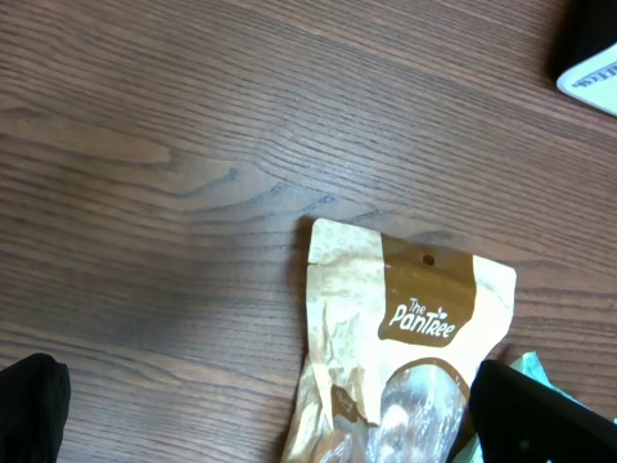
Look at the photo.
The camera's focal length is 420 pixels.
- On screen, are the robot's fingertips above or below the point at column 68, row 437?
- above
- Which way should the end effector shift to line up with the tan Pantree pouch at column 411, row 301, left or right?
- right
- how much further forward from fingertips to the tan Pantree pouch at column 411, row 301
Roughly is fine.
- 0.12 m
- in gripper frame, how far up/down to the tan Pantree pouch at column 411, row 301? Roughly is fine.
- down by 0.07 m
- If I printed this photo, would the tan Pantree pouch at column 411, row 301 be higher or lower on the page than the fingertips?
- higher
